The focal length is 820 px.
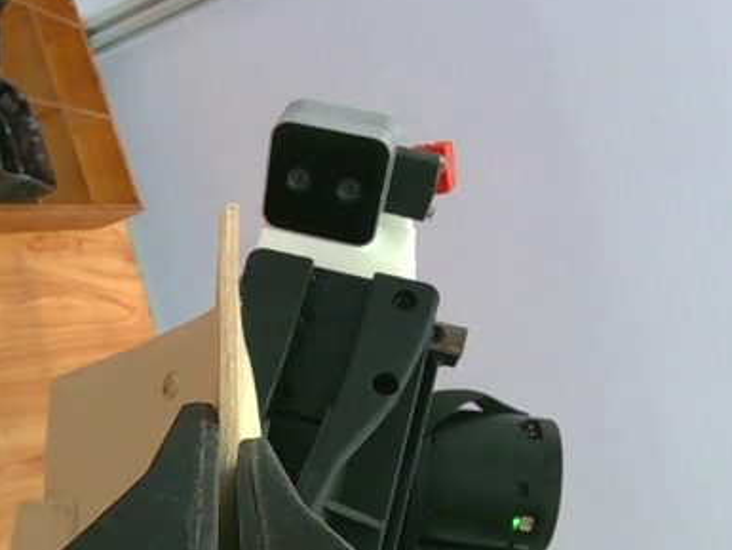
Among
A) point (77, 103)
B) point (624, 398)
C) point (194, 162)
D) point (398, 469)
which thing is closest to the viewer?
point (398, 469)

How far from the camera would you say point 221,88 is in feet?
2.883

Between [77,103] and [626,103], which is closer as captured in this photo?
[77,103]

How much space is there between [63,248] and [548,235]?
44.4 centimetres

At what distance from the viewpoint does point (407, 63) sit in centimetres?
84.1

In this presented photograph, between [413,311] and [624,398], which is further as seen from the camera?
[624,398]

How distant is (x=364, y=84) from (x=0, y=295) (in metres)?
0.437

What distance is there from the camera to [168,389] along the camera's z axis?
174 mm

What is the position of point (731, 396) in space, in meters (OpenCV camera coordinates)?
(0.318, 0.109, 0.771)

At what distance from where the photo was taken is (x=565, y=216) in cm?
80.6

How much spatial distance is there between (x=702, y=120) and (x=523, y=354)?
0.257 metres

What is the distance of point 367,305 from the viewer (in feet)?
0.865

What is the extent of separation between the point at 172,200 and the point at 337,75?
0.714 feet

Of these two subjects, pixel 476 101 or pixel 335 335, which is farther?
pixel 476 101

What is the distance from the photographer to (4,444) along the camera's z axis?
50.7 cm

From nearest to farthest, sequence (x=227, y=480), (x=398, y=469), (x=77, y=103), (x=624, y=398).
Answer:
(x=227, y=480) → (x=398, y=469) → (x=77, y=103) → (x=624, y=398)

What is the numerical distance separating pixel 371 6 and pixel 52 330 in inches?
18.21

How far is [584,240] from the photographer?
2.632ft

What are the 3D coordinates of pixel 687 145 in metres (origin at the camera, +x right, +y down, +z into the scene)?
(0.280, -0.112, 0.790)

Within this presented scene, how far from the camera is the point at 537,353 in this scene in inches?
31.65

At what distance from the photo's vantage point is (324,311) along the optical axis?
0.884 feet

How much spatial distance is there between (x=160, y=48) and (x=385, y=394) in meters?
0.745

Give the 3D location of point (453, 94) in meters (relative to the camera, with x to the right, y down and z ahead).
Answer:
(0.080, -0.173, 0.832)
